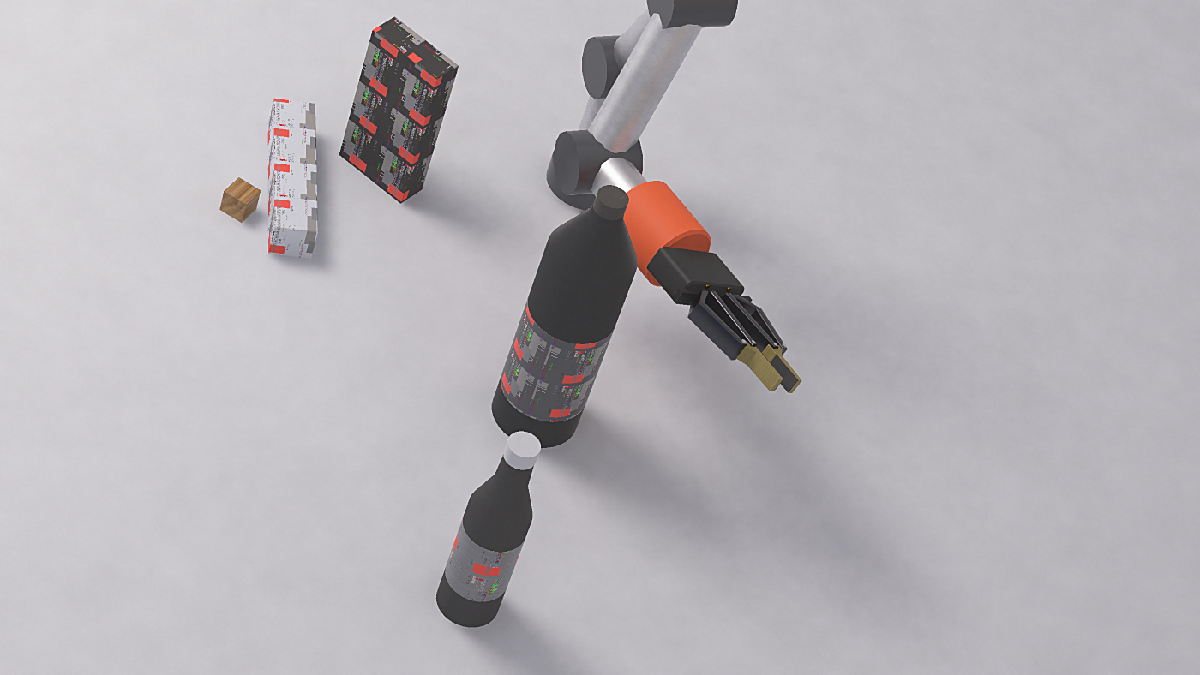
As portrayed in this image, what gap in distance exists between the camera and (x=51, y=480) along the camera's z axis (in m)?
2.853

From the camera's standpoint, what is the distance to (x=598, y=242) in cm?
285.2

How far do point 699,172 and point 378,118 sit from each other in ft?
1.279

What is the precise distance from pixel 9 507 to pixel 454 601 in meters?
0.416

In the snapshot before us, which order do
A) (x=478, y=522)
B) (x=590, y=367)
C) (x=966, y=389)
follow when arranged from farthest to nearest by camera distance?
(x=966, y=389), (x=590, y=367), (x=478, y=522)

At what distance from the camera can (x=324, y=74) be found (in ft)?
10.874

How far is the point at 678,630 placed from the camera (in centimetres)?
292.1

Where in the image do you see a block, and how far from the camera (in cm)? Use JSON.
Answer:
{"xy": [240, 200], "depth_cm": 311.8}

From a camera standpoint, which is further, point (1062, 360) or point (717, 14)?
point (1062, 360)

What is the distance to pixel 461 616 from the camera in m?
2.850

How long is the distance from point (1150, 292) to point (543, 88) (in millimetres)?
709

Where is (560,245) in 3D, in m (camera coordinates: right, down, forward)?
(-0.037, -0.086, 2.872)

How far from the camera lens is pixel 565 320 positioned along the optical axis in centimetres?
290.1

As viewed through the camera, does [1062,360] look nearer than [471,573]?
No

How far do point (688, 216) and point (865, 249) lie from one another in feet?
1.348

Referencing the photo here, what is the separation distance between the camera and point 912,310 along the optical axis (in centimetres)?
329.7

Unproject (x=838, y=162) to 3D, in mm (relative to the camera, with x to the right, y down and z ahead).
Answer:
(265, -195, 3428)

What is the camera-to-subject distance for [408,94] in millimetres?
3121

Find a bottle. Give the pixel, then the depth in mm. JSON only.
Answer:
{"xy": [490, 538], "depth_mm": 2766}
